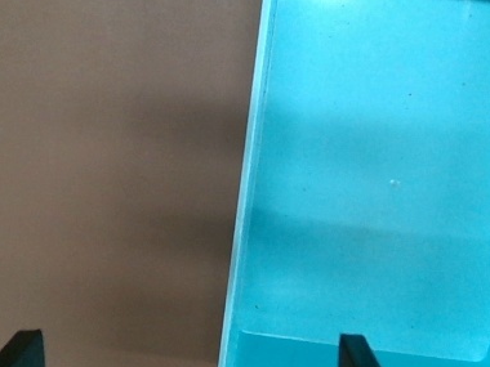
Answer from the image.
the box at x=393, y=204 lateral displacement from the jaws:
Right by 14.5 centimetres.
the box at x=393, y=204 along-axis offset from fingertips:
23.5 centimetres.
